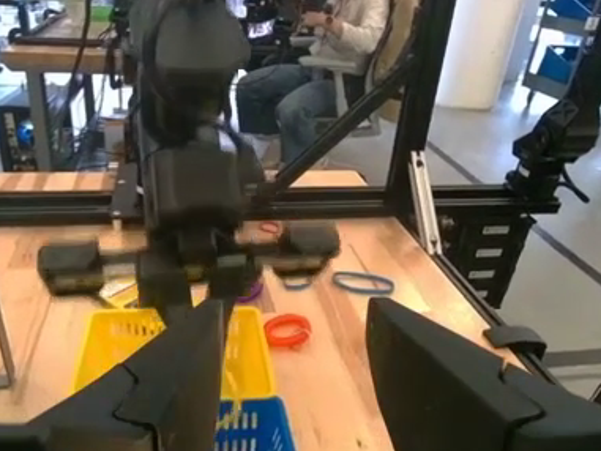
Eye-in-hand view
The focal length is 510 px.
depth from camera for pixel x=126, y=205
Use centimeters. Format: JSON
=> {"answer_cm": 70.0}
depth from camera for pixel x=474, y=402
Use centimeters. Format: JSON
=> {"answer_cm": 6.8}
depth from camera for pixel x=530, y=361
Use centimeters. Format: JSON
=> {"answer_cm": 53.3}
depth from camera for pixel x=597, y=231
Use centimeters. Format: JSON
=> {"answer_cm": 285.8}
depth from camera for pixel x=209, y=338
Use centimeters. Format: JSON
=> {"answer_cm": 8.3}
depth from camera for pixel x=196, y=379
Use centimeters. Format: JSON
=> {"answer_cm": 7.4}
